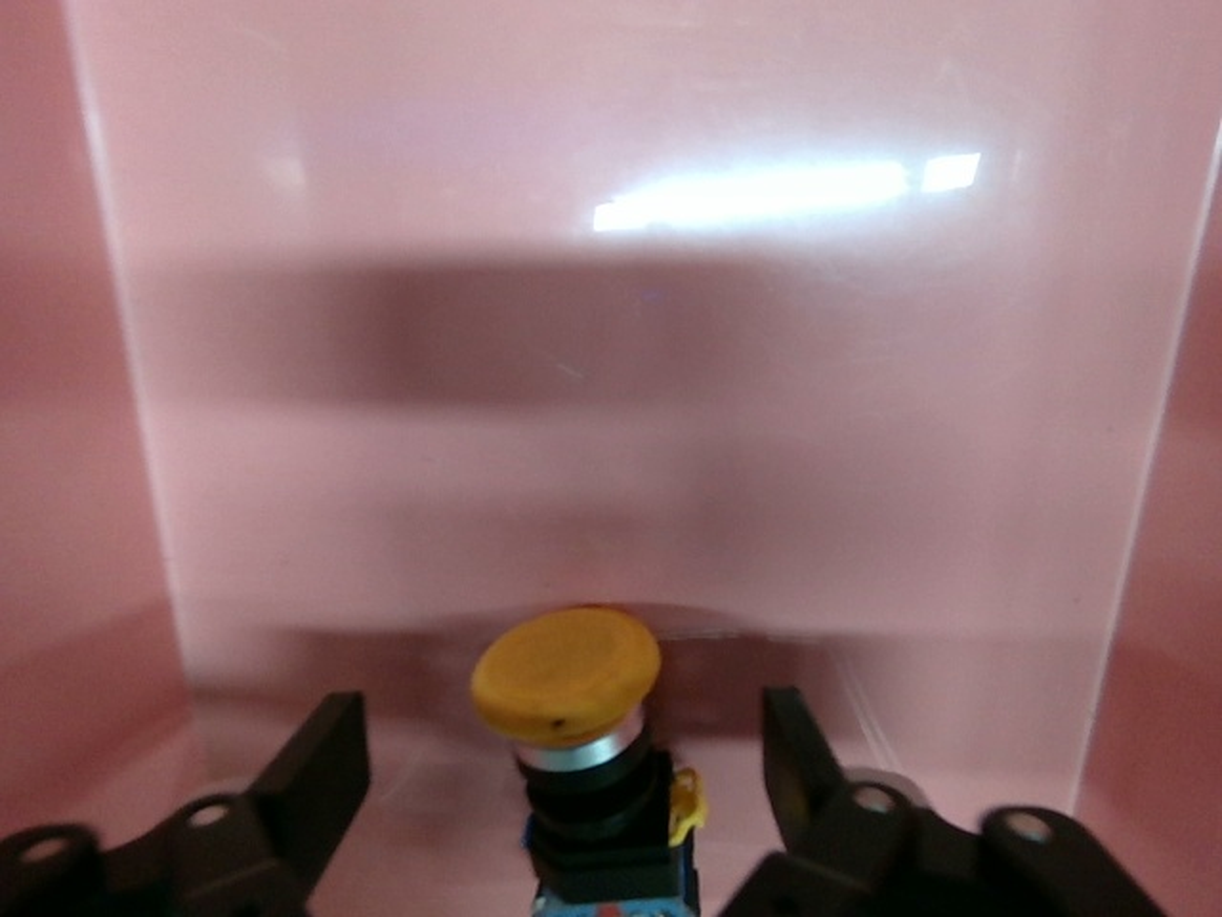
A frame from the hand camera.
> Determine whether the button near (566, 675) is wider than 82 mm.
no
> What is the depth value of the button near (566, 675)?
151 mm
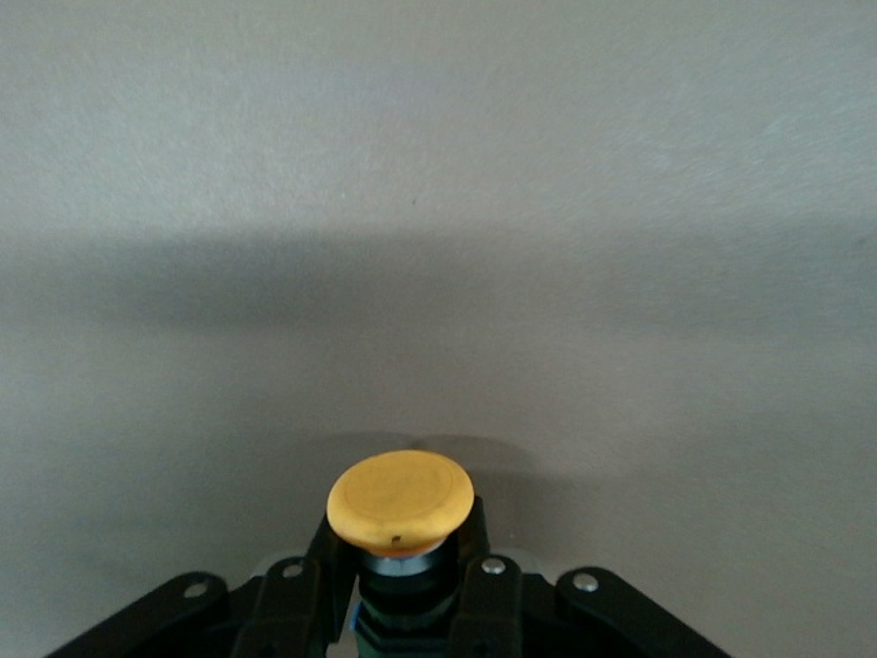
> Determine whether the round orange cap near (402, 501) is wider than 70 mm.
no
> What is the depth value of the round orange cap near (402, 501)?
136 mm
